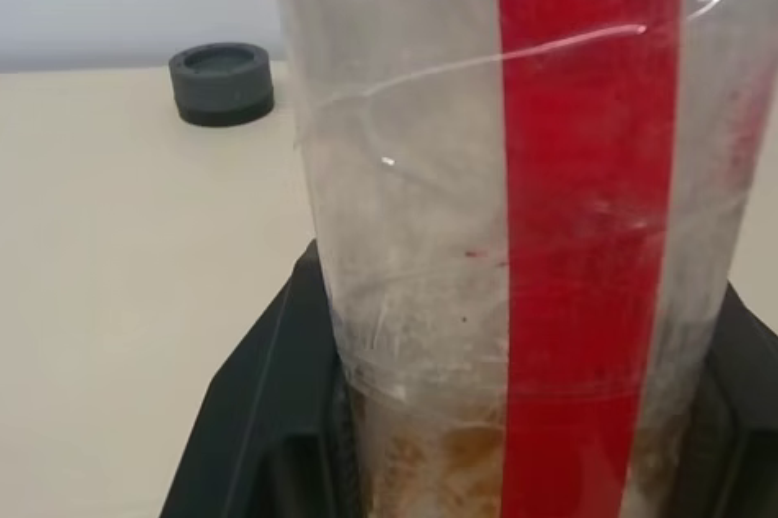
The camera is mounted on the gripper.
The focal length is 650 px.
Measured side to side, is the small dark round cap near [220, 82] larger than 3.3 centimetres?
A) Yes B) No
Answer:
A
Camera-to-small dark round cap near [220, 82] range?
A) 42.6 centimetres B) 64.0 centimetres C) 96.2 centimetres
Answer:
A
